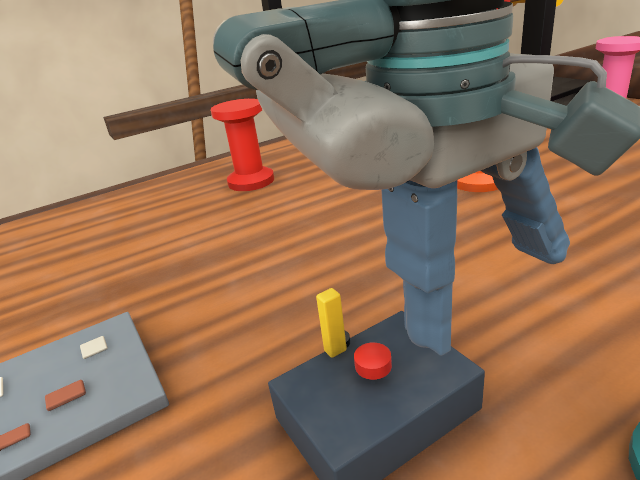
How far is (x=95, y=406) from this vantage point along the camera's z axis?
37.8 cm

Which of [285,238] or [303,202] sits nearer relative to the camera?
[285,238]

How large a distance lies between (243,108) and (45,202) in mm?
2031

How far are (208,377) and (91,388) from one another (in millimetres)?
96

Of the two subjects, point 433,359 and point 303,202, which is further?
point 303,202

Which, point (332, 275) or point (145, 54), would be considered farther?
point (145, 54)

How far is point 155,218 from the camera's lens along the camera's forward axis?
71.7 cm

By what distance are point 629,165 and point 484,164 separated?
599 mm

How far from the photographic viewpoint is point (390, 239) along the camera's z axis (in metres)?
0.263

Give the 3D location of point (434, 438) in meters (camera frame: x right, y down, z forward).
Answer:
(0.080, 0.139, 0.329)

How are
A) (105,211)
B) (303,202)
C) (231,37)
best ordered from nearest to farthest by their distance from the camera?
1. (231,37)
2. (303,202)
3. (105,211)

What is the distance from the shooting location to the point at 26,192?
2263mm

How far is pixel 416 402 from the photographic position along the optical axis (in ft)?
1.033

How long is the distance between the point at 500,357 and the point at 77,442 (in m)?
0.341

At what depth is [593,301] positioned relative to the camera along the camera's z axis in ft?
1.447

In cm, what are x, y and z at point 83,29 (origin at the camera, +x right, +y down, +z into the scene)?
(-107.9, -96.0, 214.4)

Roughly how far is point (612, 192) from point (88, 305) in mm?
669

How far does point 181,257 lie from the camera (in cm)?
60.3

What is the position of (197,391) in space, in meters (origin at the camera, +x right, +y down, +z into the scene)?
(-0.104, 0.129, 0.400)

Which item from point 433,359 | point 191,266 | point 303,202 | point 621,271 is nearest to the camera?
point 433,359

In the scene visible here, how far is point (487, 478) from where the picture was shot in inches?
12.02

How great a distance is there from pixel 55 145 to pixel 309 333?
226.8 centimetres

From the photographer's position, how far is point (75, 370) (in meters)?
0.418
